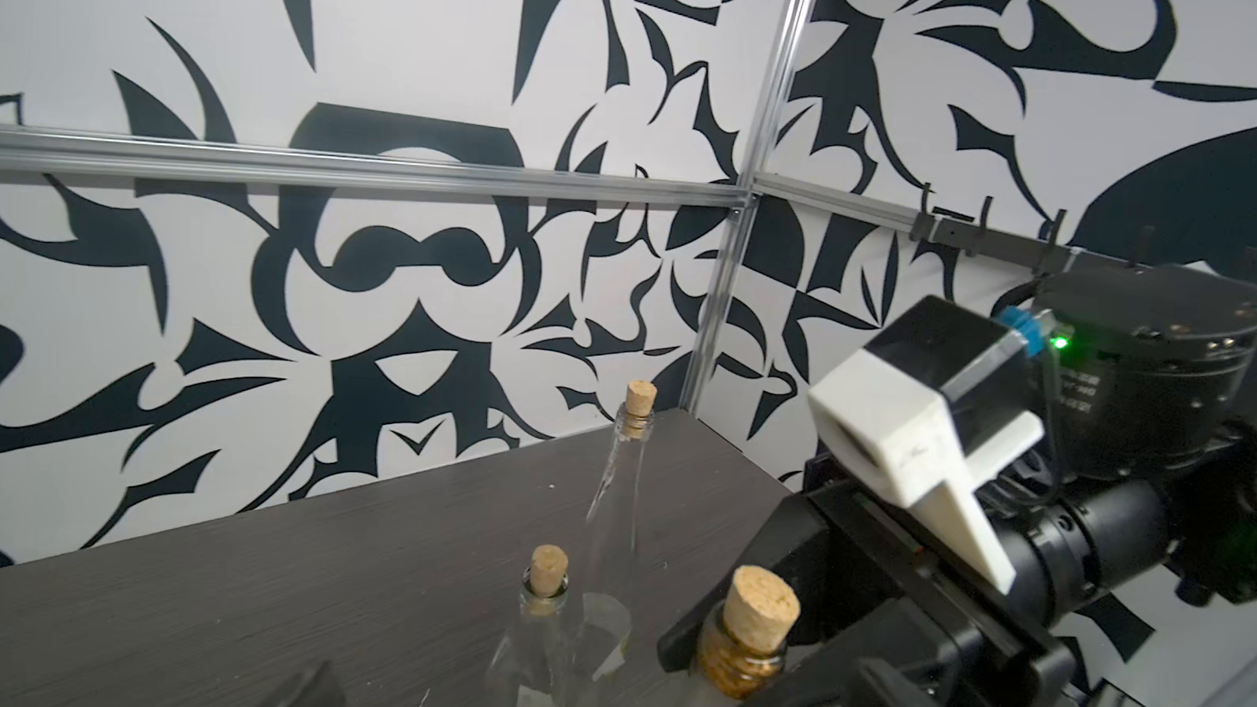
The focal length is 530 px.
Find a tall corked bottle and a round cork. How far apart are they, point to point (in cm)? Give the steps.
Tall corked bottle: pixel (529, 667), depth ≈ 33.3 cm
Round cork: pixel (760, 615), depth ≈ 16.5 cm
Offset in the image plane ≈ 13.1 cm
Depth offset = 33.3 − 16.5 = 16.8 cm
Total distance = √(offset in the image plane² + depth offset²) = √(13.1² + 16.8²) = 21.3 cm
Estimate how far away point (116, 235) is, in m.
0.511
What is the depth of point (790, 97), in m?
0.866
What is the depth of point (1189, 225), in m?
0.542
